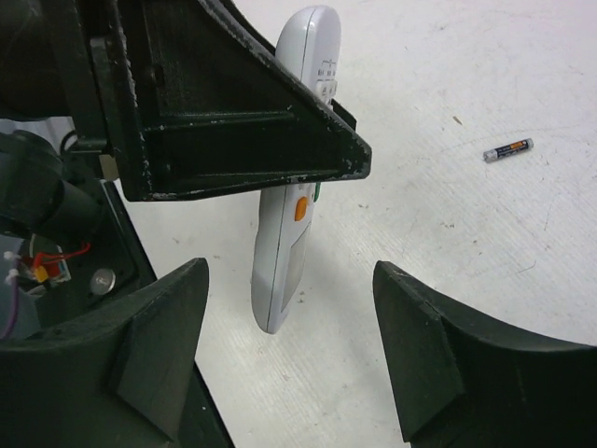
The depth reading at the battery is 33.8 centimetres.
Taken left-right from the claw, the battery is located 18.3 centimetres to the right.
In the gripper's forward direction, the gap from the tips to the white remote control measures 4.7 centimetres.
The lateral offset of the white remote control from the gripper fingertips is 0.7 centimetres to the right.
